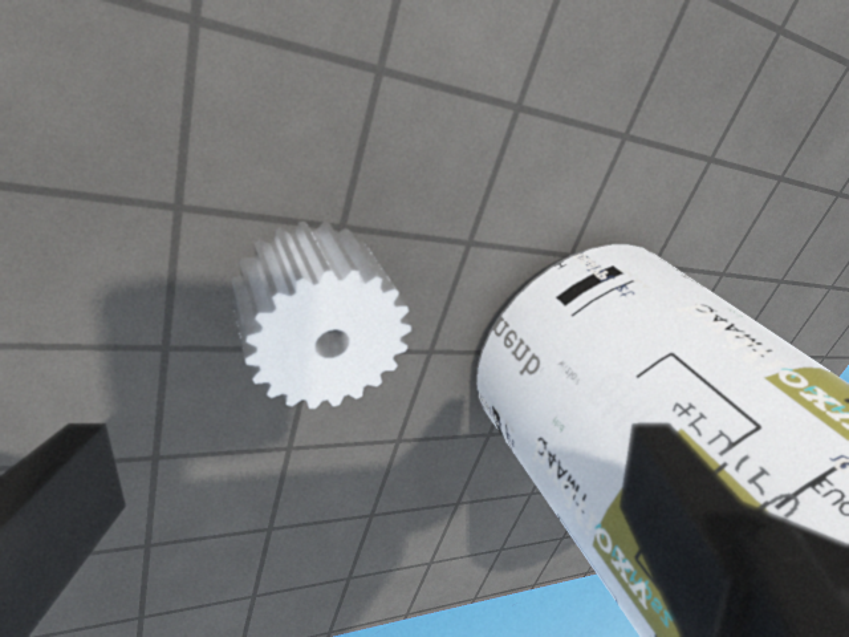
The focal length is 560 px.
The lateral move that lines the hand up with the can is 0.06 m right.
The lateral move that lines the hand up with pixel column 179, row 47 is 0.03 m left.
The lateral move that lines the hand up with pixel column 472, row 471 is 0.03 m right.
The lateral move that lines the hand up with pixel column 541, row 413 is 0.04 m right.
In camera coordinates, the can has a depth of 0.13 m.
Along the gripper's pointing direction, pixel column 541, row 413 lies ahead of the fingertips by 0.05 m.
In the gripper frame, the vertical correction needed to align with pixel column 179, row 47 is 0.07 m up.
